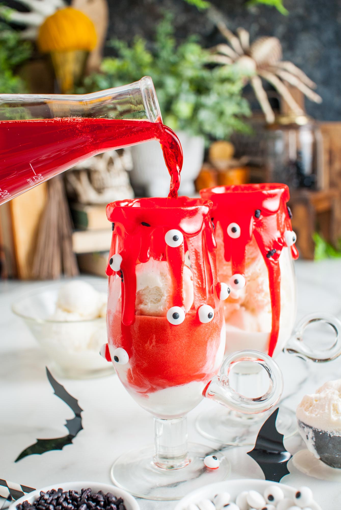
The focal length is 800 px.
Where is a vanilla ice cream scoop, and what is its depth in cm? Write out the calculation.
Position in the image: (159, 288)
Opposite edges: (136, 290), (192, 285)
Apparent size = sqrt((192 - 136)^2 + (290 - 285)^2) = 56 px
True size ≈ 3.2 cm
Distance = focal length * true size / apparent size = 800 * 3.2 / 56 = 45.7 cm
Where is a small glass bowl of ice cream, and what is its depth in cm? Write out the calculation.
Position in the image: (69, 325)
Opposite edges: (48, 285), (95, 376)
Apparent size = sqrt((95 - 48)^2 + (376 - 285)^2) = 102 px
True size ≈ 8.1 cm
Distance = focal length * true size / apparent size = 800 * 8.1 / 102 = 63.5 cm
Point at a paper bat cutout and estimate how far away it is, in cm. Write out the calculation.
Position in the image: (69, 423)
Opposite edges: (40, 454), (69, 394)
Apparent size = sqrt((69 - 40)^2 + (454 - 394)^2) = 67 px
True size ≈ 4.6 cm
Distance = focal length * true size / apparent size = 800 * 4.6 / 67 = 54.9 cm
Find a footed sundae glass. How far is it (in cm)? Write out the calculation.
Position in the image: (171, 339)
Opposite edges: (159, 199), (183, 494)
Apparent size = sqrt((183 - 159)^2 + (494 - 199)^2) = 296 px
True size ≈ 17.1 cm
Distance = focal length * true size / apparent size = 800 * 17.1 / 296 = 46.2 cm
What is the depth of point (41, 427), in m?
0.56
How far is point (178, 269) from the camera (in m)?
0.45
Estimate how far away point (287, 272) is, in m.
0.53
